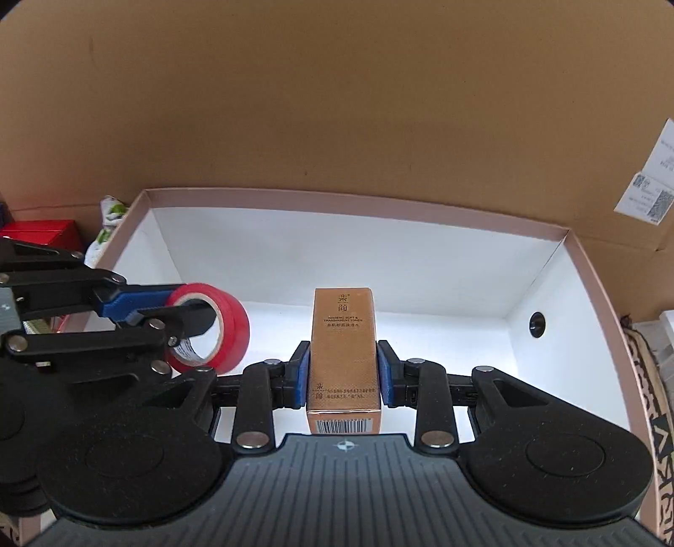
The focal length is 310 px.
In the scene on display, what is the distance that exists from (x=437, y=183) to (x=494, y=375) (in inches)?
4.67

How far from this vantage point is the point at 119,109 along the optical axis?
0.124 meters

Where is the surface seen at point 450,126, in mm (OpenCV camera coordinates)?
(52, -75, 141)

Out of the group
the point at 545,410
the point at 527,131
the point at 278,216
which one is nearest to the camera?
the point at 545,410

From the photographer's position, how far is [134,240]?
6.27 inches

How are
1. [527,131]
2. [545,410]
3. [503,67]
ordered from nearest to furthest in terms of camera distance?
[545,410] < [503,67] < [527,131]

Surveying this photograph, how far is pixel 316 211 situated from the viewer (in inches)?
7.02

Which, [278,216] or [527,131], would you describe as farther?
[278,216]

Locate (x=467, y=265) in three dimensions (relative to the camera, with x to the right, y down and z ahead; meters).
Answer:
(0.084, -0.007, 0.208)

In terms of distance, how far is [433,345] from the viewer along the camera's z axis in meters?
0.236

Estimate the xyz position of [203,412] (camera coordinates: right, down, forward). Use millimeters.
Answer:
(-35, 34, 66)

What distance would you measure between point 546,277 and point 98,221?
35.0cm

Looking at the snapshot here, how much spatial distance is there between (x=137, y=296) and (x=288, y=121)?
0.357 feet

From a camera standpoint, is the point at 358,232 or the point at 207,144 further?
the point at 358,232

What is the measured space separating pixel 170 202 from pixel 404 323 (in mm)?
192

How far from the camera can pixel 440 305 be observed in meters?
0.245

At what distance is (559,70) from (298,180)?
0.156 meters

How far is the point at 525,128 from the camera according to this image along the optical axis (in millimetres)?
136

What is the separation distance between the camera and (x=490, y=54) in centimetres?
10.8

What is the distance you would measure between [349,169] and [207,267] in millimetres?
125

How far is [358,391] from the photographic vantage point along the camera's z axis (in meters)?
0.109

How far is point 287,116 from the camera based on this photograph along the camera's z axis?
13.9 centimetres

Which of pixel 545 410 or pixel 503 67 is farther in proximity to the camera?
pixel 503 67
